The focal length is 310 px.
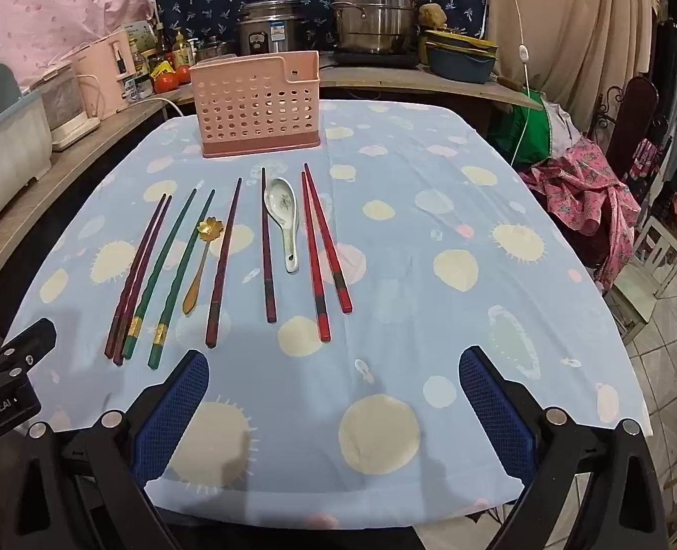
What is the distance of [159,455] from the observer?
6.6 cm

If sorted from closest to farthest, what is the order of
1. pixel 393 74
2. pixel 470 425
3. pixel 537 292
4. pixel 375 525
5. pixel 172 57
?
pixel 375 525, pixel 470 425, pixel 537 292, pixel 393 74, pixel 172 57

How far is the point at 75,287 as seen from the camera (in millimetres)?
255

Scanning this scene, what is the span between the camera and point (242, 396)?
0.195 m

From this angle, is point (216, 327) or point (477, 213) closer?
point (216, 327)

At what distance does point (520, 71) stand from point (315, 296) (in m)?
1.340

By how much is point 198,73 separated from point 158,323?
1.105 ft

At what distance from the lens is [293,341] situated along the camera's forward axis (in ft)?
0.741

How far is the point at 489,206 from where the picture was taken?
0.341 metres

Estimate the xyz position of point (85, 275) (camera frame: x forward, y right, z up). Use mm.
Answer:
(267, -288, -3)

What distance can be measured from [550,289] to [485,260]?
0.077 meters

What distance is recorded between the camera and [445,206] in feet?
1.103

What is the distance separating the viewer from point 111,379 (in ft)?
0.633

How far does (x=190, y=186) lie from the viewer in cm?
37.5

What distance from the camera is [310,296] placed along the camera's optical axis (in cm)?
25.4

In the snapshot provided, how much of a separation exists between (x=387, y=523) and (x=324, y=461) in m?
0.056

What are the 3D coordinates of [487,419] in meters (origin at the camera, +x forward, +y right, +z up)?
(0.084, 0.048, -0.047)

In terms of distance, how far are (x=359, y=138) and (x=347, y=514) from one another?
0.484 meters

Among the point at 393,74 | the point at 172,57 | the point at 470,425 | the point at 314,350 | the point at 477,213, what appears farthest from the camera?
the point at 172,57

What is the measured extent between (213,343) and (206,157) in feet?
1.091

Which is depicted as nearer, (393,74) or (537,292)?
(537,292)

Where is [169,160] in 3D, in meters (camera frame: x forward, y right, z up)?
(0.429, -0.276, 0.185)

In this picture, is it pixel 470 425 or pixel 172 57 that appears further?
pixel 172 57
